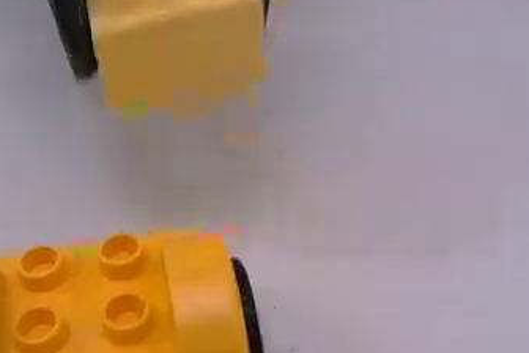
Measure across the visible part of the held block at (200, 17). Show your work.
Real size ≈ 3.3 cm
Endpoints: (93, 41), (262, 4)
Apparent size = √((262 − 93)² + (41 − 4)²) = 173 px
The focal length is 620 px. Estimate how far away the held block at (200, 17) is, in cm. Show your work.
Depth = focal length × real size / apparent size = 620 × 3.3 / 173 = 11.8 cm
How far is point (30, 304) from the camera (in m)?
0.12
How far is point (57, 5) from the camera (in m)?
0.12
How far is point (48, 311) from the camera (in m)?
0.11
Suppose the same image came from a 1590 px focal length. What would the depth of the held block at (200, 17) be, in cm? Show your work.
Depth = focal length × real size / apparent size = 1590 × 3.3 / 173 = 30.3 cm
